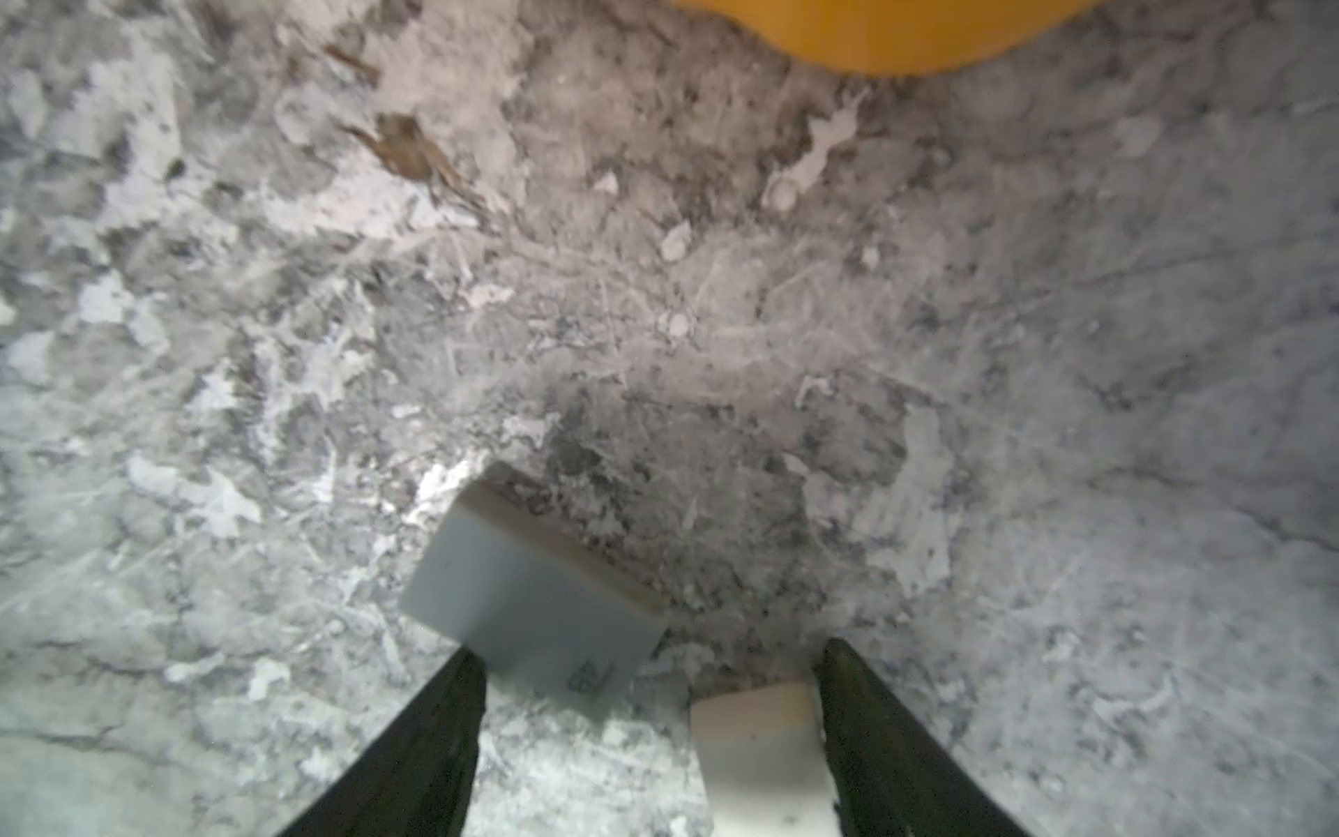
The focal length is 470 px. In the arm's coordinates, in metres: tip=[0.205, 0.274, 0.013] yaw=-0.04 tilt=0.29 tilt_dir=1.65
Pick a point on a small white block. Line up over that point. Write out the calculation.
Small white block: at (760, 752)
Going straight down, the gripper lands at: (656, 662)
Offset right in the image ~ 0.020 m
Offset up in the image ~ -0.011 m
Image right, in the arm's axes = (cos(yaw), sin(yaw)) = (cos(-0.04), sin(-0.04)) = (0.999, -0.040)
Image up, in the arm's axes = (-sin(yaw), cos(yaw)) = (0.040, 0.999)
Move = offset right * image right + offset up * image up = 0.020 * (0.999, -0.040) + (-0.011) * (0.040, 0.999) = (0.020, -0.012) m
Target = tip + move = (0.205, 0.274) + (0.020, -0.012) = (0.225, 0.262) m
Length of the move = sqrt(0.020**2 + (-0.012)**2) = 0.023 m
Lined up to begin with (within 0.02 m)? 0.023 >= 0.02, so no
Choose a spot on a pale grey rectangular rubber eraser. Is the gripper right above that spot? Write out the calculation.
Pale grey rectangular rubber eraser: at (529, 601)
Going straight down, the gripper lands at: (656, 662)
Offset right in the image ~ -0.023 m
Offset up in the image ~ 0.019 m
Image right, in the arm's axes = (cos(yaw), sin(yaw)) = (cos(-0.04), sin(-0.04)) = (0.999, -0.040)
Image up, in the arm's axes = (-sin(yaw), cos(yaw)) = (0.040, 0.999)
Move = offset right * image right + offset up * image up = -0.023 * (0.999, -0.040) + 0.019 * (0.040, 0.999) = (-0.022, 0.020) m
Target = tip + move = (0.205, 0.274) + (-0.022, 0.020) = (0.183, 0.294) m
Length of the move = sqrt((-0.022)**2 + 0.020**2) = 0.030 m
Lined up (within 0.02 m)? 0.030 >= 0.02, so no
